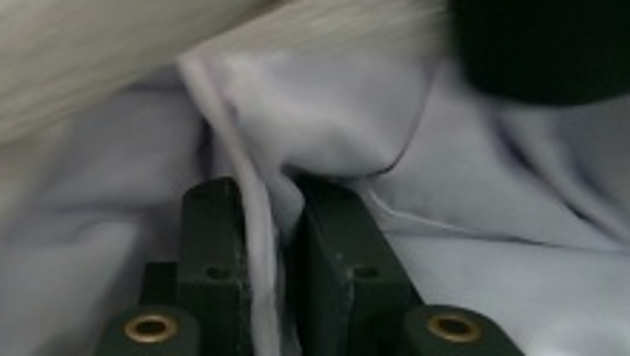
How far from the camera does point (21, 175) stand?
3.65 inches

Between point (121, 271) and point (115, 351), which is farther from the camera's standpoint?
point (121, 271)

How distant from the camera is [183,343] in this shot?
65 millimetres

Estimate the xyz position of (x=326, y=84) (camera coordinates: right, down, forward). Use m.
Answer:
(0.001, -0.015, 0.101)

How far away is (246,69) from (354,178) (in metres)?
0.027

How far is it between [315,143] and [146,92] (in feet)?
0.096

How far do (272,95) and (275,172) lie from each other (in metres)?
0.012

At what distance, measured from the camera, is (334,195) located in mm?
100

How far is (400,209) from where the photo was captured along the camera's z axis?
0.113 meters

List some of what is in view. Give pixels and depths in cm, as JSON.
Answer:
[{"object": "white cloth", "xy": [594, 240], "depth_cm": 12.6}]

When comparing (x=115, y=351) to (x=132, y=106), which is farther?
(x=132, y=106)

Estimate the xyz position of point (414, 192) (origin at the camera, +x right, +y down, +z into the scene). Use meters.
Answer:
(0.017, 0.003, 0.112)

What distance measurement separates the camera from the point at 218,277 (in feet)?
0.255

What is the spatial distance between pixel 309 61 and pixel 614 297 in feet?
0.235

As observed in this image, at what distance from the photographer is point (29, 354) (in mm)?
92

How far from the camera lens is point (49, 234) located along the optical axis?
94 millimetres

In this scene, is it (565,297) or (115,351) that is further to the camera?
(565,297)

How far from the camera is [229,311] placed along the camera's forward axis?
0.246ft
